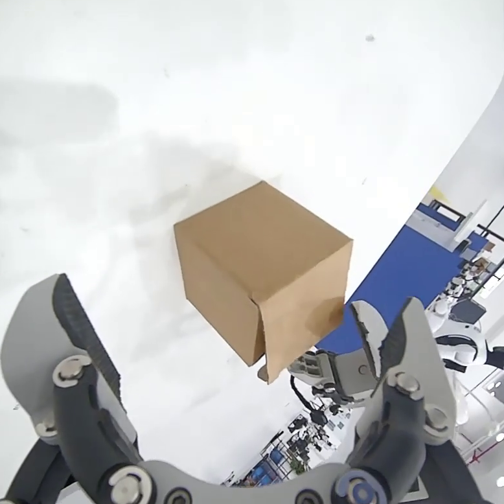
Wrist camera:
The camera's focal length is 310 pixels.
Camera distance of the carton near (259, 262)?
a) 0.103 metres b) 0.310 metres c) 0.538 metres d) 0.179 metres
d

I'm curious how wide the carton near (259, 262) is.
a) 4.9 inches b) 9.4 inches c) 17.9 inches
a

